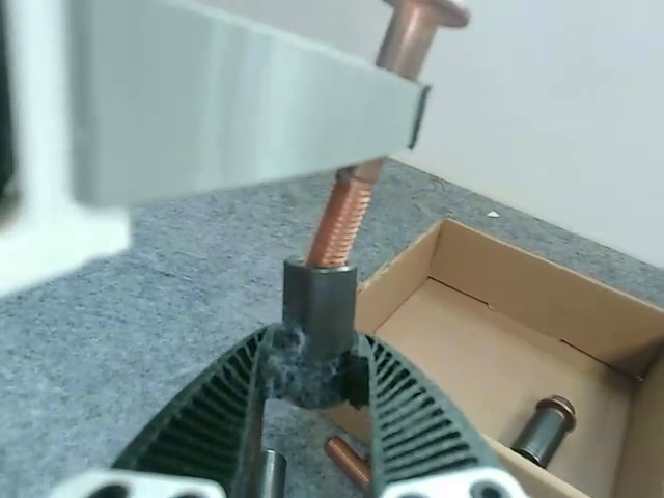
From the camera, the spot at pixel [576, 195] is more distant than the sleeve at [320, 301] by 13 inches.
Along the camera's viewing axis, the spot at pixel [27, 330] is 10 inches out.
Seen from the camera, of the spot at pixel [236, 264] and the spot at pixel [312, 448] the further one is the spot at pixel [236, 264].
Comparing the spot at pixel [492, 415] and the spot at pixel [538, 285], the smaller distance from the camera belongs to the spot at pixel [492, 415].
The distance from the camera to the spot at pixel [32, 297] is 11 inches.
